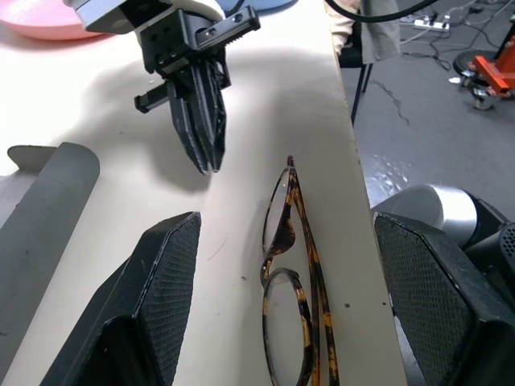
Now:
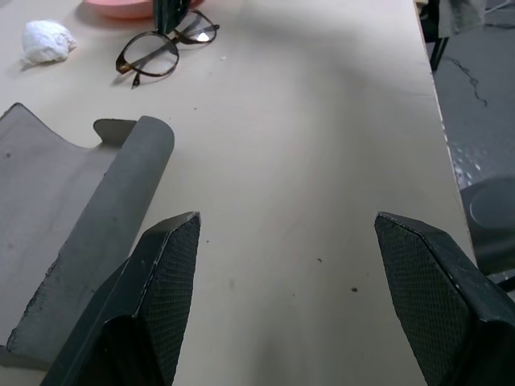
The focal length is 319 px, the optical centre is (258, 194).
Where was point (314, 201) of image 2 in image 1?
[239, 221]
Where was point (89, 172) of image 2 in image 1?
[3, 202]
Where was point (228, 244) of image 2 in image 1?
hidden
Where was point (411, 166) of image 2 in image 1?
[328, 184]
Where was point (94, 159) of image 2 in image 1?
[9, 188]
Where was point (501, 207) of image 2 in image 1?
[416, 216]
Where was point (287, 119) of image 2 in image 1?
hidden
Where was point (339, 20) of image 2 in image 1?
[266, 48]
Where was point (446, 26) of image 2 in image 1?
[368, 53]
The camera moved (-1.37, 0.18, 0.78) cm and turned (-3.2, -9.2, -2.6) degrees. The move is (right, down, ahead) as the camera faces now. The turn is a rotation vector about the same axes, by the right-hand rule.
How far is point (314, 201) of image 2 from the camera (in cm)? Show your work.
Same point in image 1: (239, 221)
Lens distortion: small
Without the rotation = (239, 221) rotated by (3.2, 9.2, 2.6) degrees = (290, 203)
Parallax in x = 290 - 314 = -24 px
Pixels from centre = 290 - 258 = 32 px
Depth = (focal length * move right - pixels from centre * move ahead) / parallax = (319 * (-1.37) - 32 * 0.78) / (-24) = (-437.03 - 24.96) / (-24) = -461.99 / (-24) = 19.2 cm
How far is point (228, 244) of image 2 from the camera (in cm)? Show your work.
Same point in image 1: hidden, so can't triangulate
Depth by eye: about 17.1 cm
